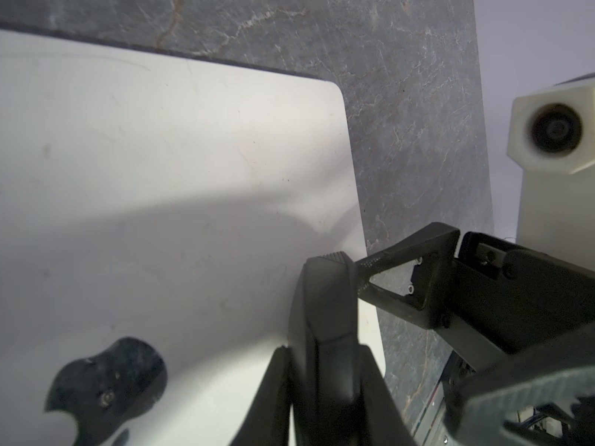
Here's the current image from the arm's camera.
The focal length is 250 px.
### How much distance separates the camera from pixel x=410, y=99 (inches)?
It's 10in away.

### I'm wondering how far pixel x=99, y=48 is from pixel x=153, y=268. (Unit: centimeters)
Estimated: 7cm.

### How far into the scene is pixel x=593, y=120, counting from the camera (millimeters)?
Somewhere near 74mm.

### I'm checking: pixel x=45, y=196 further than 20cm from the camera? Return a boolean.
False

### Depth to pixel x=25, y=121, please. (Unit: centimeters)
8cm or so.

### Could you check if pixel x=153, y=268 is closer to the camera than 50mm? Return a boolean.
False

